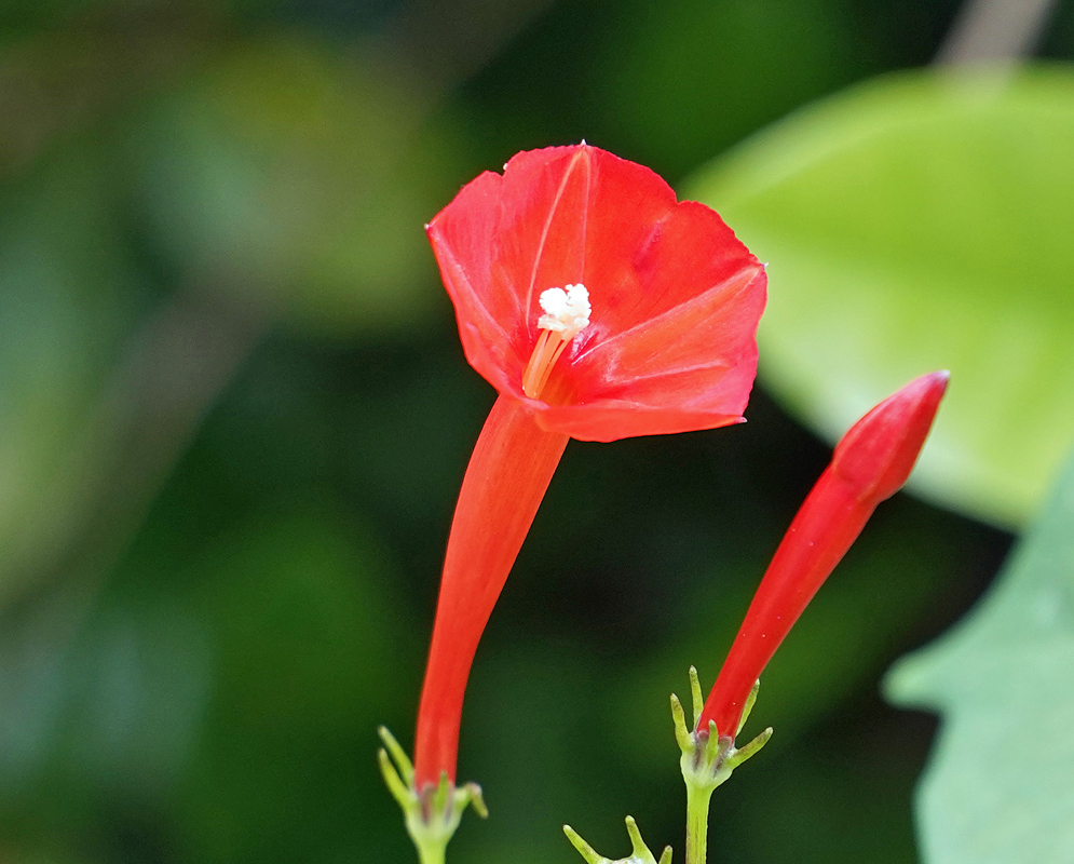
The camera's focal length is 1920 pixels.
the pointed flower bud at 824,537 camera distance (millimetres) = 117
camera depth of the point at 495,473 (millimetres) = 116
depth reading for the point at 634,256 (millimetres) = 122
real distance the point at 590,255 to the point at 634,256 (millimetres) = 3
